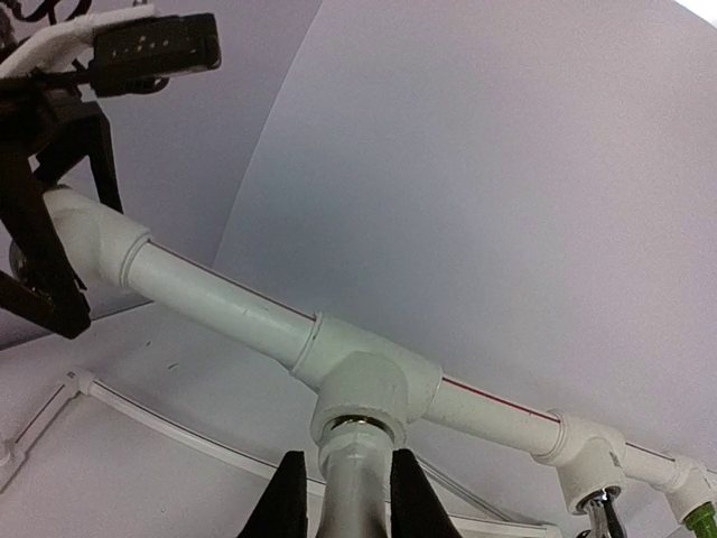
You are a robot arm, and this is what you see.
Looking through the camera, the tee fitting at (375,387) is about 6 in away.
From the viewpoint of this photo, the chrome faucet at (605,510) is 6 in away.
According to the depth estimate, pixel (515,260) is 22 in from the camera.
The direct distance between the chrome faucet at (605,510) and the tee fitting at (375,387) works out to 6 in.
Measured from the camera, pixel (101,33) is 4 in away.
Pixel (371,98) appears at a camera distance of 24 in.
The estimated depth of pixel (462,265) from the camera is 23 in.
